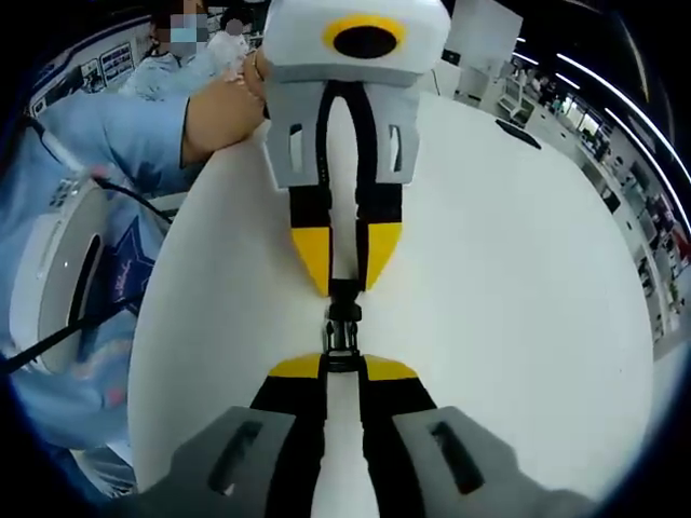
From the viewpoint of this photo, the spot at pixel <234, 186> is 0.194 m away.
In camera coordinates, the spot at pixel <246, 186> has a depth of 0.195 m.
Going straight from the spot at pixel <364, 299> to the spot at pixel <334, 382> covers 0.057 m.
